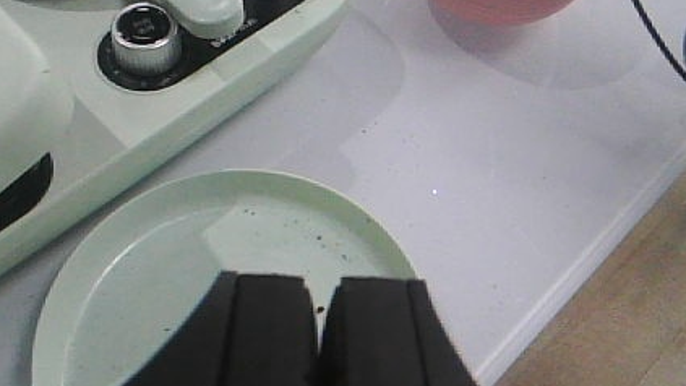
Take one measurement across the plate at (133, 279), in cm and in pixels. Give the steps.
Physical size ≈ 16.8 cm
Edges: (34, 339), (356, 205)
Size in the image = √((356 - 34)² + (339 - 205)²) = 349 px
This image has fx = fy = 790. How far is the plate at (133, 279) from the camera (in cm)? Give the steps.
Depth = focal length × physical size / size in the image = 790 × 16.8 / 349 = 38.0 cm
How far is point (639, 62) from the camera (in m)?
0.51
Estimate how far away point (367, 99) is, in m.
0.48
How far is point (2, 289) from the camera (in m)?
0.40
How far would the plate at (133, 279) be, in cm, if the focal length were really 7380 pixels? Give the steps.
Depth = focal length × physical size / size in the image = 7380 × 16.8 / 349 = 355.3 cm
